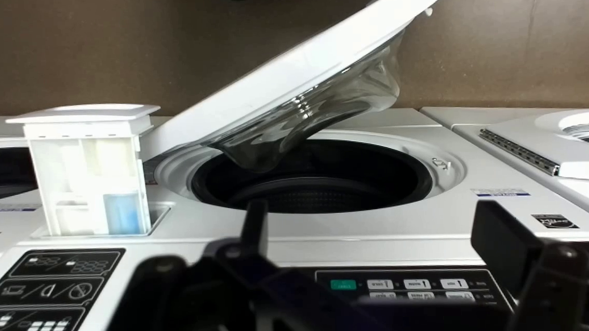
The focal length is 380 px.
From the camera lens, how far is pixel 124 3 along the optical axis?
3.430ft

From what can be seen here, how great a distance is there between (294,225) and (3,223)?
343mm

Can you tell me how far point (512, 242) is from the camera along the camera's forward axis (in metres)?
0.130

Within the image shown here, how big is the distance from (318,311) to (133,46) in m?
1.155

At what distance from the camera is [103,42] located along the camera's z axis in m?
1.078

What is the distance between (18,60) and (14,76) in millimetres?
47

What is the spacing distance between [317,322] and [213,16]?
1090 mm

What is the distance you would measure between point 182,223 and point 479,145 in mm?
569

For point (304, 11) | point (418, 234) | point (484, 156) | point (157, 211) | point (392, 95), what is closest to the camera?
point (418, 234)

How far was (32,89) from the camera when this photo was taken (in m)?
1.119

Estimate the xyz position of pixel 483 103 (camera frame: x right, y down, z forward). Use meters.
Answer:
(0.564, -0.185, 1.135)

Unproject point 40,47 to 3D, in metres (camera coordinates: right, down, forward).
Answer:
(-0.712, -0.330, 1.084)

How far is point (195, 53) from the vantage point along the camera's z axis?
1.083 m

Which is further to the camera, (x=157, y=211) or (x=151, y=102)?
(x=151, y=102)

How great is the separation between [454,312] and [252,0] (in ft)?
3.516

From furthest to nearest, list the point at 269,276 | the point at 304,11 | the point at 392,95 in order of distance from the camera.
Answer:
the point at 304,11
the point at 392,95
the point at 269,276

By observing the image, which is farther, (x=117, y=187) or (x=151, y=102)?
(x=151, y=102)

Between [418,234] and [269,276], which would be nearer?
[269,276]

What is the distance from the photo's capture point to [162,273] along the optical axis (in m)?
0.103

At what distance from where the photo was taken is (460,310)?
9.4 cm

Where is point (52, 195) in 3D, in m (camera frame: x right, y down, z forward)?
(-0.254, 0.031, 0.402)

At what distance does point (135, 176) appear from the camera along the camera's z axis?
39.6 cm

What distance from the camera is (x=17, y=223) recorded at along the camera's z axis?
0.448 m
